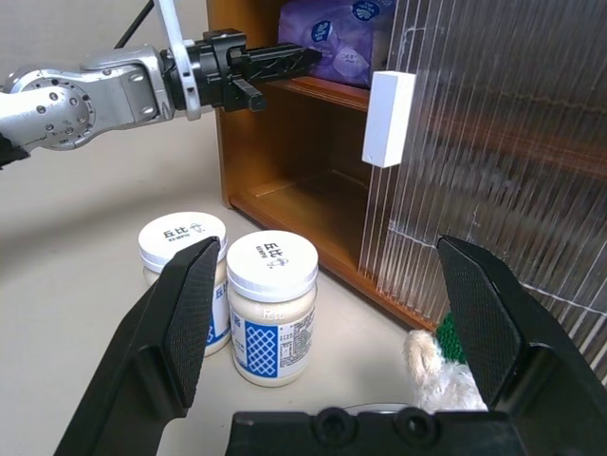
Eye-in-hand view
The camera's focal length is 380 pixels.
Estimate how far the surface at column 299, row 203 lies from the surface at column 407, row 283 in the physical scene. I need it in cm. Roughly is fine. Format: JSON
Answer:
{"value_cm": 17}
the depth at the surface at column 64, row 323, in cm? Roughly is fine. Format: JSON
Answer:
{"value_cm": 28}
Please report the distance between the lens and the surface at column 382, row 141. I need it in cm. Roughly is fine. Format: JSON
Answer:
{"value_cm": 23}
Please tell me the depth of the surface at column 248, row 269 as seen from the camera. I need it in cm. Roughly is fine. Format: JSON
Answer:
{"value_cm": 21}
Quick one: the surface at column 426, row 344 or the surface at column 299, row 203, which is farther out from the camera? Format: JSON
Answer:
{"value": "surface at column 299, row 203"}
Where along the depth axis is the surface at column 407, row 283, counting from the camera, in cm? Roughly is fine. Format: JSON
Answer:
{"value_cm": 27}
